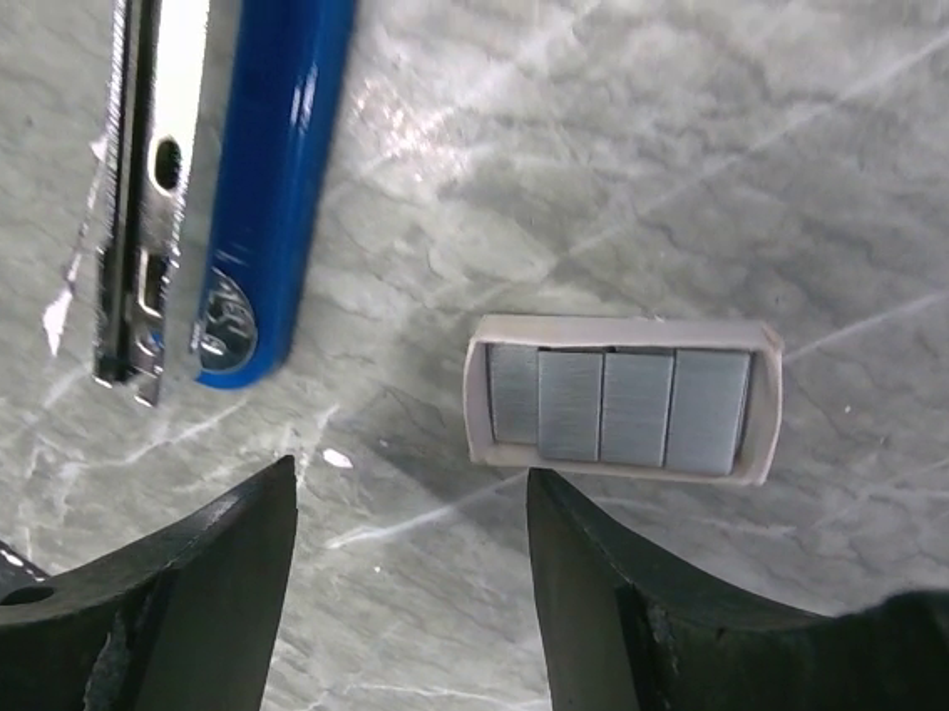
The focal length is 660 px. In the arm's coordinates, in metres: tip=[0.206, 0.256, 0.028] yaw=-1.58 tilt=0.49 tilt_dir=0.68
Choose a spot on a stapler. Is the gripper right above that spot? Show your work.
Stapler: pixel (270, 143)
Going straight down, the gripper lands at: (431, 443)
Error right in the picture: about -0.029 m
Error up in the picture: about 0.071 m
Picture right, in the arm's axes = (cos(yaw), sin(yaw)) = (cos(-1.58), sin(-1.58)) = (-0.009, -1.000)
Picture up, in the arm's axes = (-sin(yaw), cos(yaw)) = (1.000, -0.009)
Move = error right * picture right + error up * picture up = -0.029 * (-0.009, -1.000) + 0.071 * (1.000, -0.009) = (0.071, 0.028) m
Goal = tip + move = (0.206, 0.256) + (0.071, 0.028) = (0.277, 0.284) m
Distance to move = sqrt(0.071^2 + 0.028^2) = 0.076 m
Lined up (within 0.02 m)? 0.076 >= 0.02, so no
